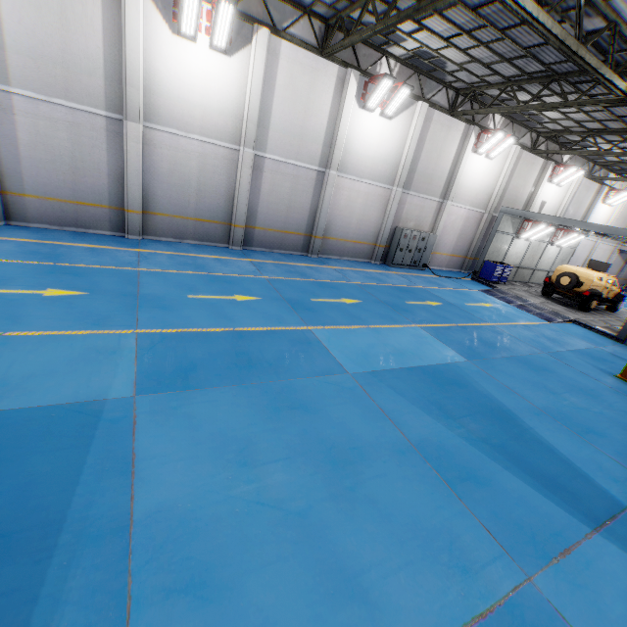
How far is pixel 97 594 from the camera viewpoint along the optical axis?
8.80 ft

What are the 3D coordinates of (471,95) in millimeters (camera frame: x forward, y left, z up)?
(16062, -8107, 11168)

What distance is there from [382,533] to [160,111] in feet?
44.8

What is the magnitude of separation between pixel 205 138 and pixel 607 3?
40.4ft

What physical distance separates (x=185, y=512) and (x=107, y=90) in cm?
1279

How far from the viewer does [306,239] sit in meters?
15.7

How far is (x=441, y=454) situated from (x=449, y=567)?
179 centimetres

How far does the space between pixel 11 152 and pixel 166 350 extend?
9642mm

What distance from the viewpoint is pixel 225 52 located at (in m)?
11.0

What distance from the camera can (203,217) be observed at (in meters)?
13.2

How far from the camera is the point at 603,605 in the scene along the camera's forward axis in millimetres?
3502

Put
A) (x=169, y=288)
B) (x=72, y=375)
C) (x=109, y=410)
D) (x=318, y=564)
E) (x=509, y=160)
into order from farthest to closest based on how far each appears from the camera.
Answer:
(x=509, y=160)
(x=169, y=288)
(x=72, y=375)
(x=109, y=410)
(x=318, y=564)

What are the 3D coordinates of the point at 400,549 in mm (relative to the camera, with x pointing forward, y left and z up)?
(3586, -992, -2695)

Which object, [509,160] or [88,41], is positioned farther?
[509,160]

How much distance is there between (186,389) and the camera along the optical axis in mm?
5207

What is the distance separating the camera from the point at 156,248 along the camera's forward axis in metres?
11.7

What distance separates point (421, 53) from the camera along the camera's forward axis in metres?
12.9

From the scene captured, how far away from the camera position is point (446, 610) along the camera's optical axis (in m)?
3.13

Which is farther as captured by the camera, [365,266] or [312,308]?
[365,266]

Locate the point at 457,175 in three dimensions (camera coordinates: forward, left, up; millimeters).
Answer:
(17688, -8098, 7766)

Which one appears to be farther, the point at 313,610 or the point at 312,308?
the point at 312,308

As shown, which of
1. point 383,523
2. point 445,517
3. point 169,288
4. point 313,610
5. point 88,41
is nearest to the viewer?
point 313,610

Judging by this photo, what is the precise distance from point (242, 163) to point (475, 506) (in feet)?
43.0
